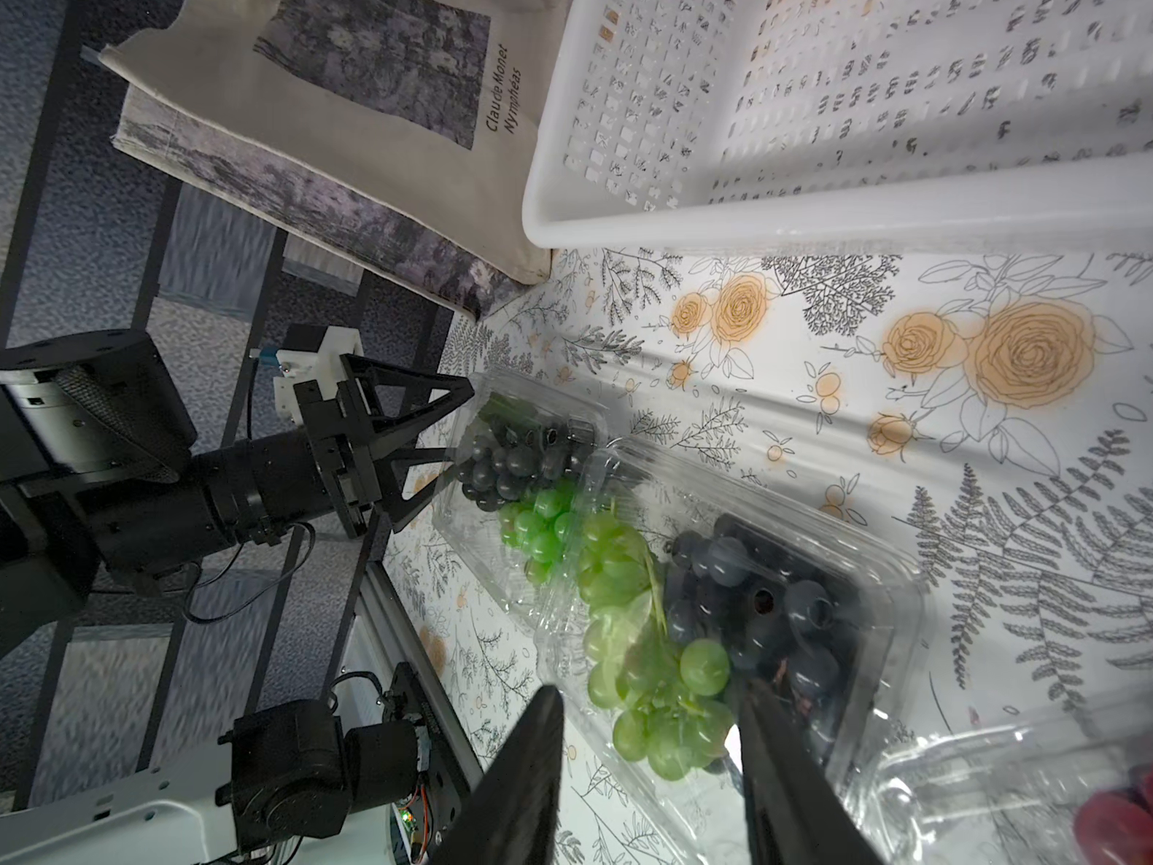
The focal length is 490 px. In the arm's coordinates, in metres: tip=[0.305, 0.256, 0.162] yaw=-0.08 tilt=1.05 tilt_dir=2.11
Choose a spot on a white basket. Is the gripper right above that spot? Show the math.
White basket: pixel (795, 119)
Where the gripper would land: (915, 660)
Error right in the image: about -0.018 m
Error up in the image: about 0.268 m
Image right, in the arm's axes = (cos(yaw), sin(yaw)) = (cos(-0.08), sin(-0.08)) = (0.997, -0.080)
Image up, in the arm's axes = (-sin(yaw), cos(yaw)) = (0.080, 0.997)
Move = error right * image right + error up * image up = -0.018 * (0.997, -0.080) + 0.268 * (0.080, 0.997) = (0.003, 0.269) m
Target = tip + move = (0.305, 0.256) + (0.003, 0.269) = (0.308, 0.525) m
Length of the move = sqrt(0.003^2 + 0.269^2) = 0.269 m
Lined up (within 0.02 m)? 0.269 >= 0.02, so no
